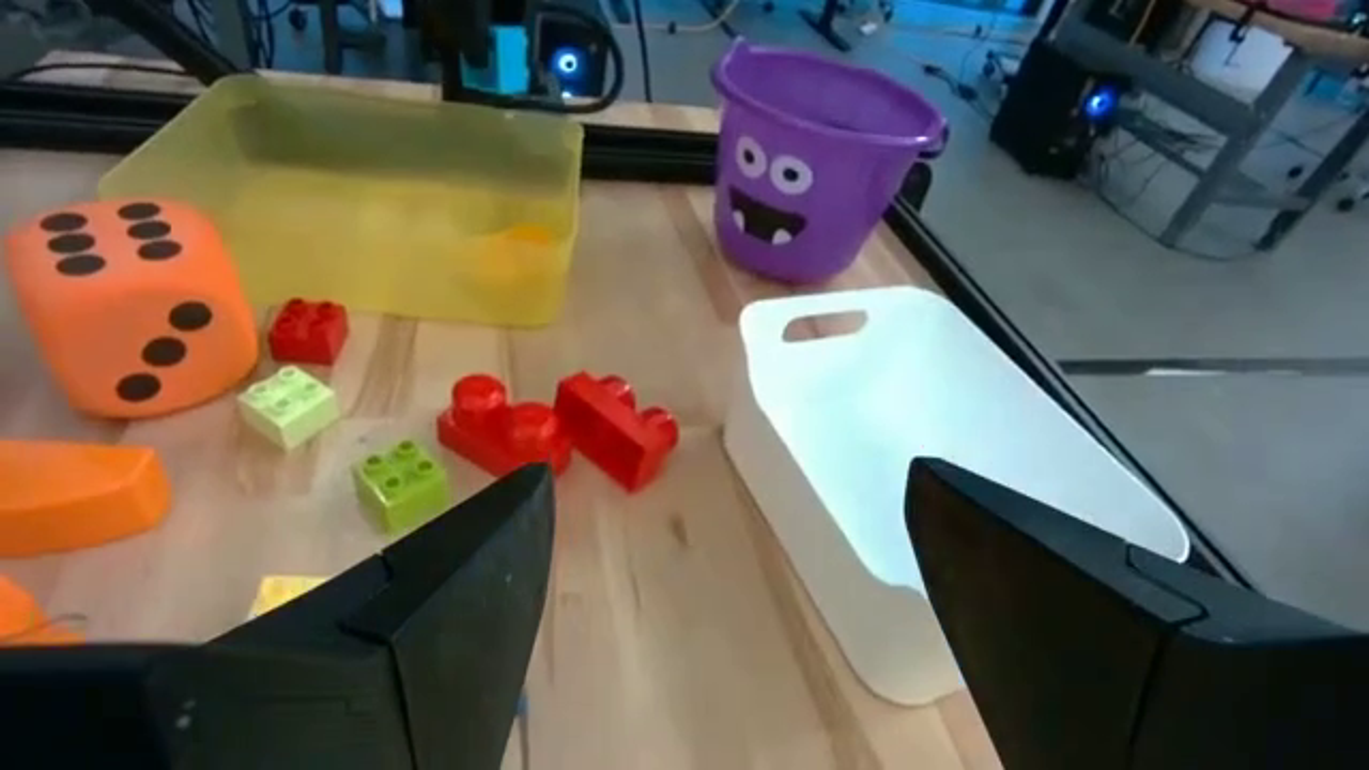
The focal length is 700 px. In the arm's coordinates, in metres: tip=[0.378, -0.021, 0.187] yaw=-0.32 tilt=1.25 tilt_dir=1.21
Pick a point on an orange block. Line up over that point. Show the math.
Orange block: pixel (82, 490)
Where the gripper would land: below the picture
Offset right in the picture ≈ -0.231 m
Offset up in the picture ≈ 0.109 m
Picture right, in the arm's axes = (cos(yaw), sin(yaw)) = (cos(-0.32), sin(-0.32)) = (0.949, -0.315)
Picture up, in the arm's axes = (-sin(yaw), cos(yaw)) = (0.315, 0.949)
Move = offset right × picture right + offset up × picture up = -0.231 × (0.949, -0.315) + 0.109 × (0.315, 0.949) = (-0.185, 0.176) m
Target = tip + move = (0.378, -0.021) + (-0.185, 0.176) = (0.193, 0.155) m
Distance to move = √((-0.185)² + 0.176²) = 0.255 m
Lined up before the move (within 0.02 m)? 0.255 ≥ 0.02, so no
